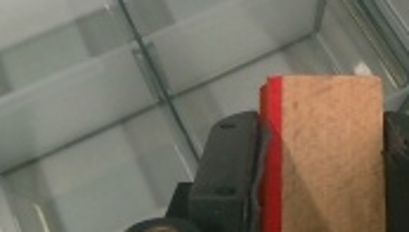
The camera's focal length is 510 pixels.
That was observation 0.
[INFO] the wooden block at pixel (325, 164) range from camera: 8.3 cm.
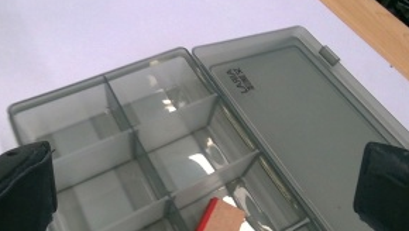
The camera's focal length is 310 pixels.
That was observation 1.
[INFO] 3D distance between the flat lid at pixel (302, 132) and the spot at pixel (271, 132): 2.8 cm.
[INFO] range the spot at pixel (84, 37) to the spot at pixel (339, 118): 23.2 cm.
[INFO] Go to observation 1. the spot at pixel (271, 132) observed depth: 23.4 cm.
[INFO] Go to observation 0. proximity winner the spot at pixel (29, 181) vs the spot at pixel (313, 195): The spot at pixel (313, 195).
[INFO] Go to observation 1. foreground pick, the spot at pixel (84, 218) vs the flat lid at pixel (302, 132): The spot at pixel (84, 218).
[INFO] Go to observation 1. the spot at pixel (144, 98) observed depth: 24.7 cm.
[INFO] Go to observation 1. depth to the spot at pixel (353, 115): 26.6 cm.
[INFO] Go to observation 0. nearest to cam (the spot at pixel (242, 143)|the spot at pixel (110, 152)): The spot at pixel (242, 143).
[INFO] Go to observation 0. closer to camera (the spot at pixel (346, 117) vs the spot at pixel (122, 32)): The spot at pixel (346, 117).
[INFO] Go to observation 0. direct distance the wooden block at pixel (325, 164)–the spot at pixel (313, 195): 0.6 cm.
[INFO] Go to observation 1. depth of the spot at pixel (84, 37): 27.6 cm.
